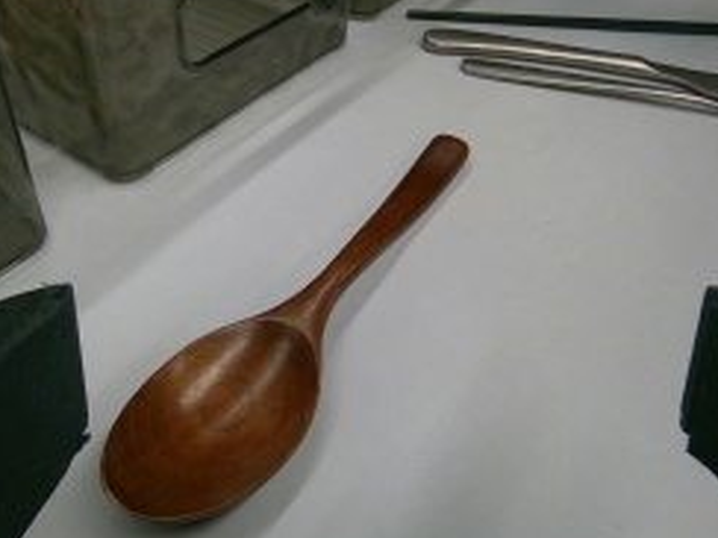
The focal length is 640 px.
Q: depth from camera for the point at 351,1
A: roughly 13.1 inches
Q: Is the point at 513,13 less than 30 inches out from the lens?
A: yes
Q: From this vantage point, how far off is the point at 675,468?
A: roughly 6.9 inches
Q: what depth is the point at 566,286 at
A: roughly 8.6 inches
